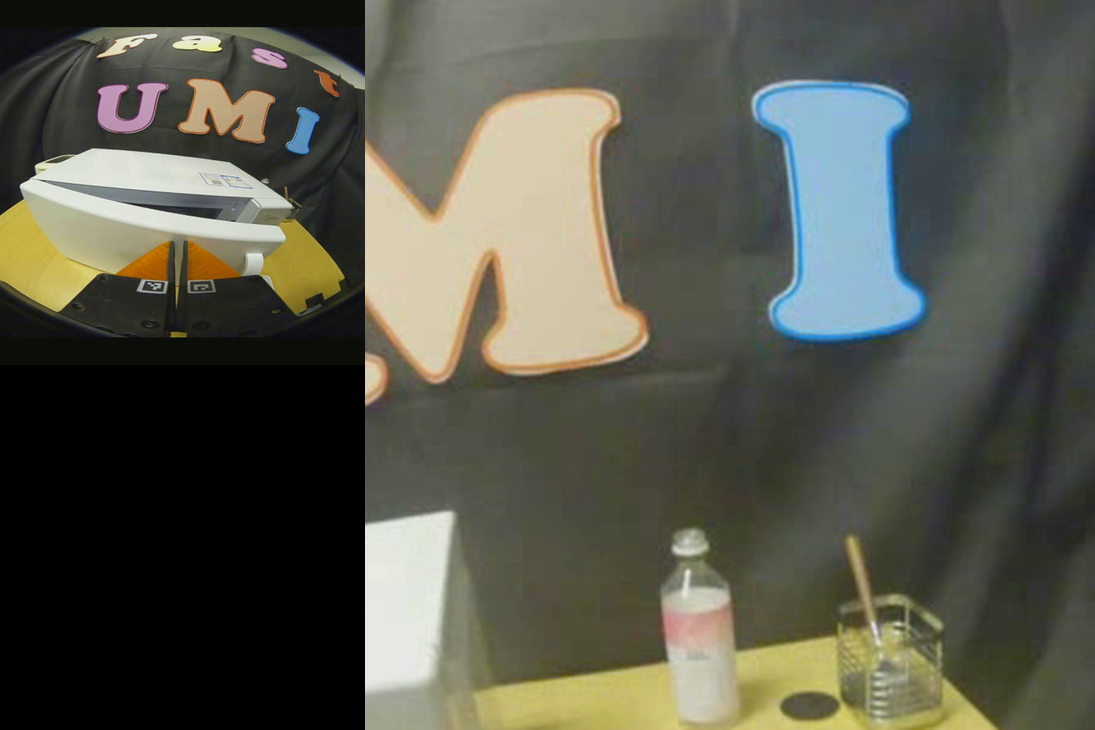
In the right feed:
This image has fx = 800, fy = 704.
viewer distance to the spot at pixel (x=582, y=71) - 26.7 in
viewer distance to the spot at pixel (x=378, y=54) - 25.2 in
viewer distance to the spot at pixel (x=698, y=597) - 23.0 in
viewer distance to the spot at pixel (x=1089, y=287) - 30.3 in
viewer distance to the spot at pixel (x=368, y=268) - 25.5 in
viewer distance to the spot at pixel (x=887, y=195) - 28.9 in
